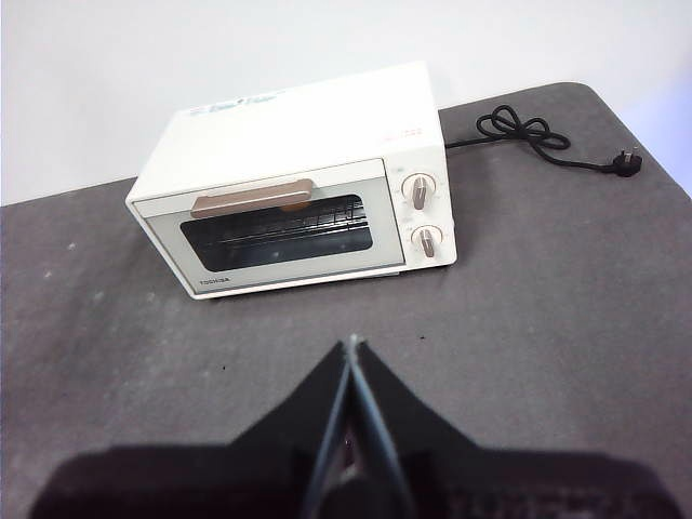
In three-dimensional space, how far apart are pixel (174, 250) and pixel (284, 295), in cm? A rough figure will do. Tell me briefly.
Approximately 16cm.
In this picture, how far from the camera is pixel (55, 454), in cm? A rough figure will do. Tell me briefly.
56cm, roughly.
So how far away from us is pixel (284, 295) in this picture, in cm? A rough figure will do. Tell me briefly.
Approximately 67cm.
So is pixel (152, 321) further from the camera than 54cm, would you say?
yes
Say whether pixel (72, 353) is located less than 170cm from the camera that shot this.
yes
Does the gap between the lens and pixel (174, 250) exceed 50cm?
yes
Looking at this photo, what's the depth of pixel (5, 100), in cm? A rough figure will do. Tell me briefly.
Estimated at 87cm.
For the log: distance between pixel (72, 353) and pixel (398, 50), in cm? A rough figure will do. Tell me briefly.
Just about 70cm.
